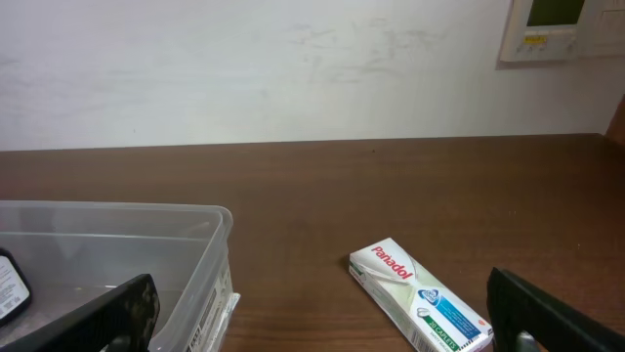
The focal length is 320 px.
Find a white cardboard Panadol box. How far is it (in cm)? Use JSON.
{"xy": [441, 327], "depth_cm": 23.5}
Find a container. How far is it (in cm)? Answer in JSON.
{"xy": [85, 244], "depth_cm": 28.9}
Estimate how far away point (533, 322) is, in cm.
6.9
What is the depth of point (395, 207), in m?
0.42
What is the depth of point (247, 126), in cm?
61.7
